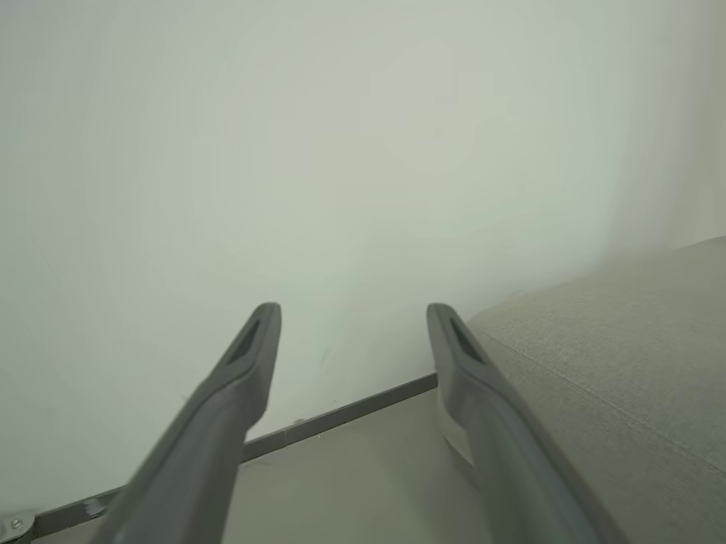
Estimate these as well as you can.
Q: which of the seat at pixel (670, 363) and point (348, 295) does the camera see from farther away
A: Point (348, 295)
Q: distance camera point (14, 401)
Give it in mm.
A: ~567 millimetres
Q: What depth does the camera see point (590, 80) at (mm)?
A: ~887 millimetres
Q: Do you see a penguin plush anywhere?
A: No
